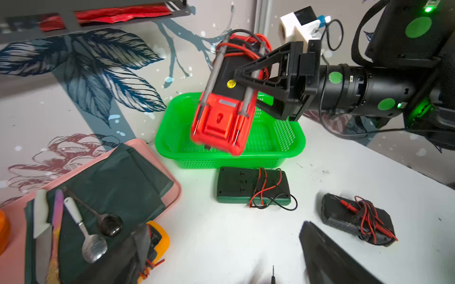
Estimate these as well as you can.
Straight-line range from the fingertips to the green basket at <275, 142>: 437 mm.
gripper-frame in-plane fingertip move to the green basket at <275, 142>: Right by 160 mm and down by 147 mm.
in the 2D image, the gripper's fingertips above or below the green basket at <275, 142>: Below.
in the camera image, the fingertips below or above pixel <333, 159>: Below.
